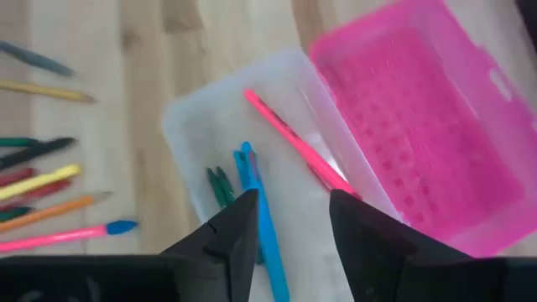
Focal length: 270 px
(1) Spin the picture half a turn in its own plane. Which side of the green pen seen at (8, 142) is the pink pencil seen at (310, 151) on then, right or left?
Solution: left
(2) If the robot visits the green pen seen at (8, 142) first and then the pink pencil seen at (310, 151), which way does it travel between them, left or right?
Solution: right
